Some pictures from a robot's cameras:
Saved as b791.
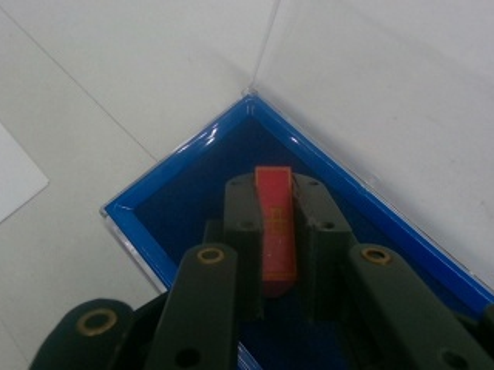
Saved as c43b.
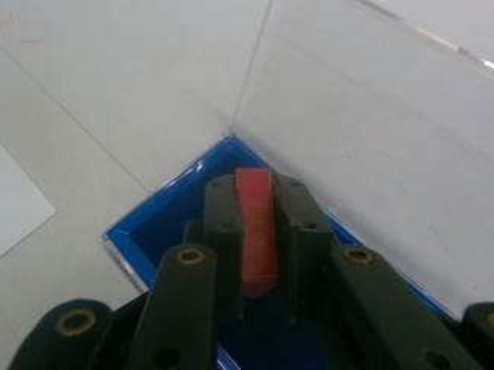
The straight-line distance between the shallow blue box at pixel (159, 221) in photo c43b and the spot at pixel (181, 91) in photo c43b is 9.8 cm.
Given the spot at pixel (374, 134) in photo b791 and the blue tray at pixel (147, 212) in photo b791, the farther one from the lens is the spot at pixel (374, 134) in photo b791.
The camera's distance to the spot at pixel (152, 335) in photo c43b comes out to 5.0 cm.
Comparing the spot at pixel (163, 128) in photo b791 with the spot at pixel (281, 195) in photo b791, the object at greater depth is the spot at pixel (163, 128) in photo b791.
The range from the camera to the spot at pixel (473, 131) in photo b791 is 16.1 cm.
